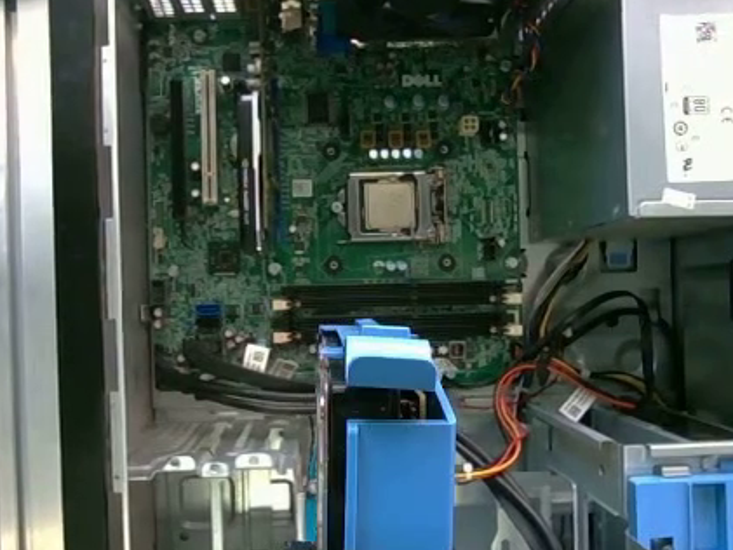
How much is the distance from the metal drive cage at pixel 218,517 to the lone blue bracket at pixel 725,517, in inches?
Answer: 9.0 in
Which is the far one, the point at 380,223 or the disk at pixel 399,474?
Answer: the point at 380,223
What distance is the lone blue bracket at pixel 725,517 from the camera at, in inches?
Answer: 12.2 in
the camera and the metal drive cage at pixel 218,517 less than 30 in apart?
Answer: yes
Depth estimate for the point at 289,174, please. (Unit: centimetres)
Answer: 45.2 cm
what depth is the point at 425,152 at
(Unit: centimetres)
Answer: 45.9 cm
